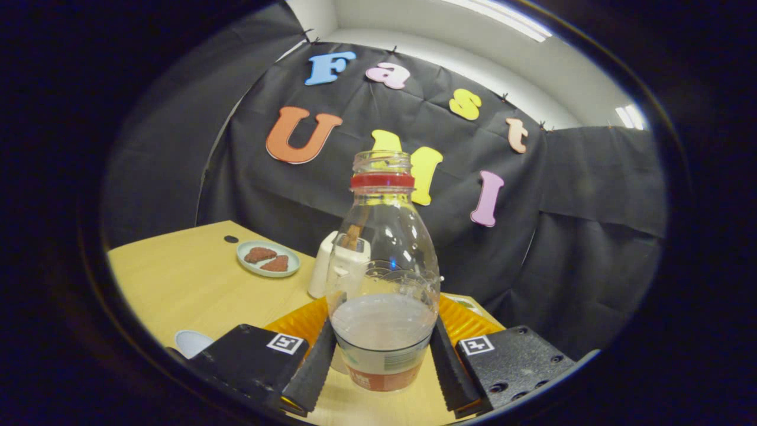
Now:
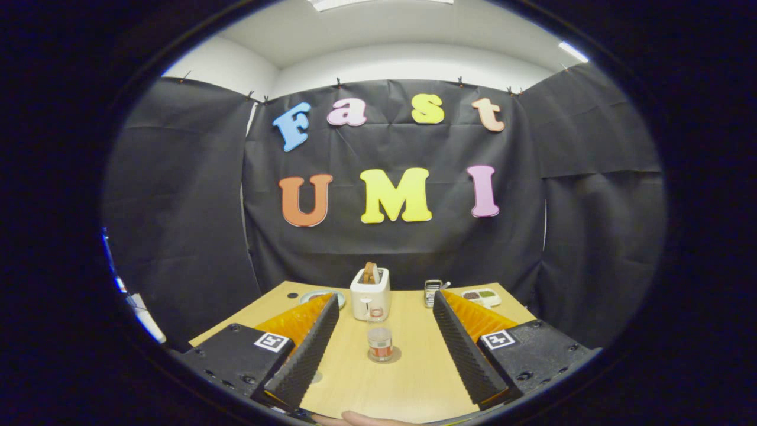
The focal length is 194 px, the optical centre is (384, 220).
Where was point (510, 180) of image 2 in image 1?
[512, 200]
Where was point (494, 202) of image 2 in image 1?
[493, 214]
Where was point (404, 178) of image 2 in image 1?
[416, 154]
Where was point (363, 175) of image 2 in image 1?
[376, 133]
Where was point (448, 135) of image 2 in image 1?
[474, 135]
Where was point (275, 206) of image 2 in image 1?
[263, 130]
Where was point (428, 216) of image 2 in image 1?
[426, 201]
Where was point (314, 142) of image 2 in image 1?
[340, 86]
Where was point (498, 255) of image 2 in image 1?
[475, 268]
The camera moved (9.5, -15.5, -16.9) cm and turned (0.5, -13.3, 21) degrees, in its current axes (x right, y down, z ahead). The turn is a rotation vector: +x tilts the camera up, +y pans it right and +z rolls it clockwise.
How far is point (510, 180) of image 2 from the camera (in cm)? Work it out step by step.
In image 1: (512, 200)
Lens distortion: too large to triangulate
Depth ≈ 89.5 cm
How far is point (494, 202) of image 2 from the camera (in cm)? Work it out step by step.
In image 1: (493, 214)
Lens distortion: too large to triangulate
Depth ≈ 90.2 cm
